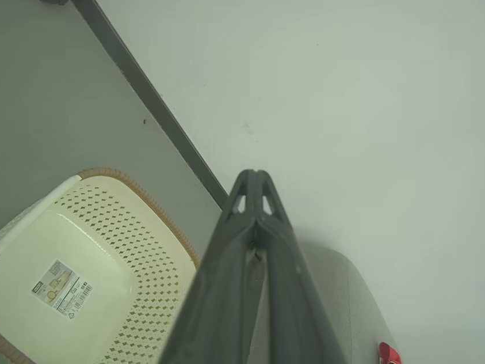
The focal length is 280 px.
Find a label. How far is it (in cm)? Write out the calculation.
Location: (61, 289)
Edges: (43, 275), (82, 305)
Size in the image = √((82 - 43)² + (305 - 275)²) = 49 px
Physical size ≈ 7.9 cm
Distance = focal length × physical size / size in the image = 280 × 7.9 / 49 = 45.1 cm
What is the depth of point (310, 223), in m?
0.788
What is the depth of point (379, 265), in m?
0.818
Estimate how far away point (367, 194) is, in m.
0.687
